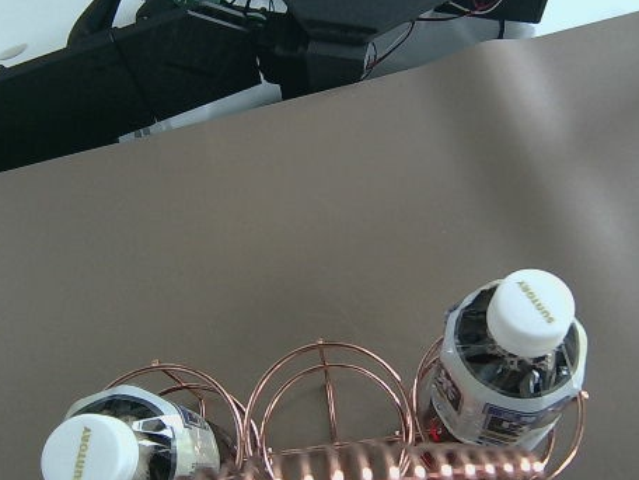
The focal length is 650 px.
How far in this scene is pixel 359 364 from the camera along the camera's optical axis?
0.44m

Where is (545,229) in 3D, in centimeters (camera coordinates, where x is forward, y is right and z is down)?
(47.3, 16.6, -0.8)

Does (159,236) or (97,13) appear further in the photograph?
(97,13)

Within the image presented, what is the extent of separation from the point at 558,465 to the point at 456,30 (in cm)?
43.7

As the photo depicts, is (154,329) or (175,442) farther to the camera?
(154,329)

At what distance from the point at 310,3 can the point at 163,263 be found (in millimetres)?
244

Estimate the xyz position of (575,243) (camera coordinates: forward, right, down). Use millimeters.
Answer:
(468, 186, 3)

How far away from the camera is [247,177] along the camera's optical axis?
499 mm

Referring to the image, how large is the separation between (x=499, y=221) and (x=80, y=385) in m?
0.32

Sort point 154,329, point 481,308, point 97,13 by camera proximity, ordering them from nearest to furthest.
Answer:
point 481,308, point 154,329, point 97,13

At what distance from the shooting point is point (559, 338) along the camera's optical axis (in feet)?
0.77

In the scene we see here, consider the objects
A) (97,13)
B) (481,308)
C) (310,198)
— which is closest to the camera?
(481,308)

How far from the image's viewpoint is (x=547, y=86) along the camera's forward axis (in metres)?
0.52

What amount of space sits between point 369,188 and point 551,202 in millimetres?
136

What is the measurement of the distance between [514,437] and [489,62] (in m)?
0.34

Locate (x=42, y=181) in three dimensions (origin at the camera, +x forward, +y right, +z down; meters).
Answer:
(0.507, -0.212, -0.045)

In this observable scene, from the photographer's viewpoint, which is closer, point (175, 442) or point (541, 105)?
point (175, 442)

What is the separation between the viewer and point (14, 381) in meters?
0.45

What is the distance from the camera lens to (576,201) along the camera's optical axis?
48.1 cm

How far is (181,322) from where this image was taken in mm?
460

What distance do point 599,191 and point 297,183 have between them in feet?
0.74

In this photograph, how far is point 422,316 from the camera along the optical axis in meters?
0.45

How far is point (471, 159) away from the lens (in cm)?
49.8
